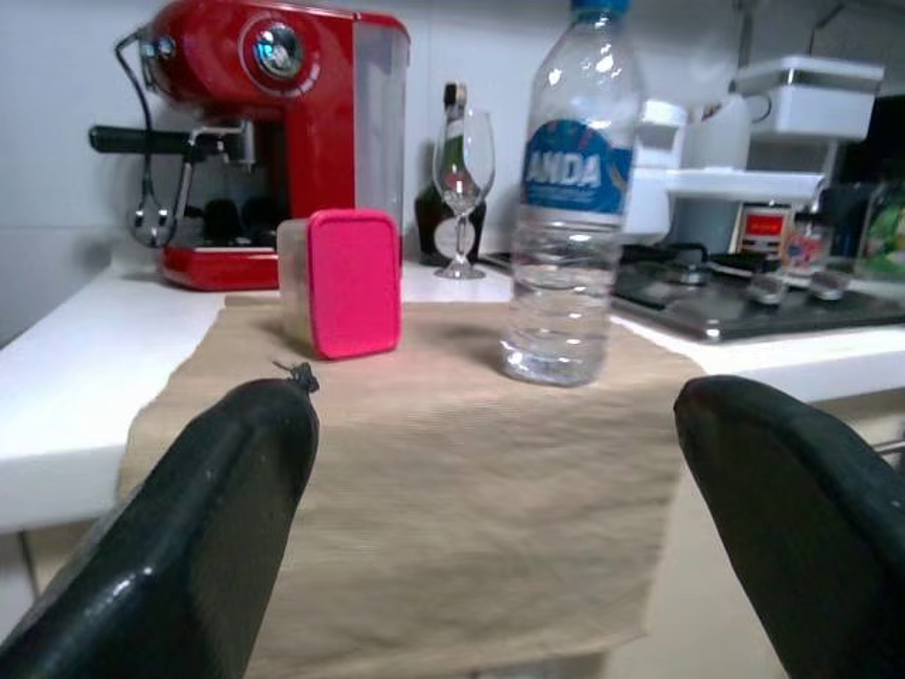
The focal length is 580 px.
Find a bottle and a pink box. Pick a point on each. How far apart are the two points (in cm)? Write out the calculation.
Bottle: pixel (573, 191), depth: about 29.4 cm
Pink box: pixel (347, 285), depth: about 35.1 cm
Difference in the image plane: about 13.3 cm
Depth difference = 35.1 - 29.4 = 5.7 cm
Distance = sqrt(difference in the image plane^2 + depth difference^2) = sqrt(13.3^2 + 5.7^2) = 14.5 cm
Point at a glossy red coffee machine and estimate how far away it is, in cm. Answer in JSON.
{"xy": [269, 126], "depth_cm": 58.4}
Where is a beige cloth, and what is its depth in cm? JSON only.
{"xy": [424, 480], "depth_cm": 29.6}
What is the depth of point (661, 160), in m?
0.719
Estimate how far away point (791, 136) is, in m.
0.950
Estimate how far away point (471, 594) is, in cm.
32.4
